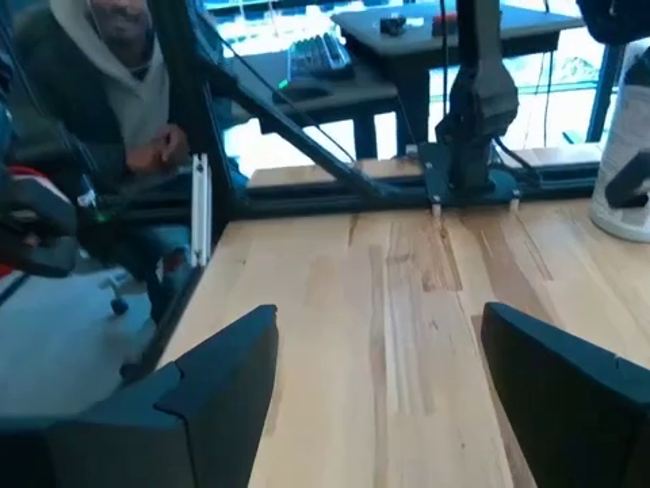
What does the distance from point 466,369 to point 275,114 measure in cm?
39.0

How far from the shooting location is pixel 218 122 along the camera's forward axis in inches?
23.28

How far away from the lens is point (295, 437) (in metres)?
0.355

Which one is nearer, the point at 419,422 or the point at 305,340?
the point at 419,422

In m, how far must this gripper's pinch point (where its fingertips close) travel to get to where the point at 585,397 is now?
0.049

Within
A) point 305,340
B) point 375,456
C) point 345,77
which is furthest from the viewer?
point 345,77

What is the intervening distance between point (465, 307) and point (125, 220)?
0.523 m

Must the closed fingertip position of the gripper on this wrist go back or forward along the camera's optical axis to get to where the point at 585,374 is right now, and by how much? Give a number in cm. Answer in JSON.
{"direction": "back", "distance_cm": 4.2}

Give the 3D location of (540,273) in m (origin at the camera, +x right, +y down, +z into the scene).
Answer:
(0.242, 0.033, 0.477)

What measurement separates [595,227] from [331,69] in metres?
0.650

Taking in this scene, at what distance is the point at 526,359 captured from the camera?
8.3 cm

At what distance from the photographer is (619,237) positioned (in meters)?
0.507

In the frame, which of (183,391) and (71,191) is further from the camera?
(71,191)

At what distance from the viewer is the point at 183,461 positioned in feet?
0.190

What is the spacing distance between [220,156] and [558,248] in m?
0.451

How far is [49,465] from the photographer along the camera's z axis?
3.6 centimetres

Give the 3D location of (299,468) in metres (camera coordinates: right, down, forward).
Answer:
(-0.019, 0.170, 0.333)

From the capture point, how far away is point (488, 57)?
19.62 inches

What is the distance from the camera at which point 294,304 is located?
0.490m

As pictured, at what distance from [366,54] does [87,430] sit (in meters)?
1.048

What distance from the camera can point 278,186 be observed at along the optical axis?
0.692 metres

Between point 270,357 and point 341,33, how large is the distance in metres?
1.169

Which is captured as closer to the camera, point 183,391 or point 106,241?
point 183,391

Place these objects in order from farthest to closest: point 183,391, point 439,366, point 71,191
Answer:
1. point 71,191
2. point 439,366
3. point 183,391

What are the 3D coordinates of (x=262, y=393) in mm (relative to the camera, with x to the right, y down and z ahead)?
(-13, 31, 92)

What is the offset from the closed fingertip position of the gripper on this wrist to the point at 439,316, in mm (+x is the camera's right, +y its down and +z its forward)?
(102, 56, 336)

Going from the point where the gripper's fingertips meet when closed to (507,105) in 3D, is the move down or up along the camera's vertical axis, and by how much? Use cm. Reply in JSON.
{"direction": "up", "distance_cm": 18.5}
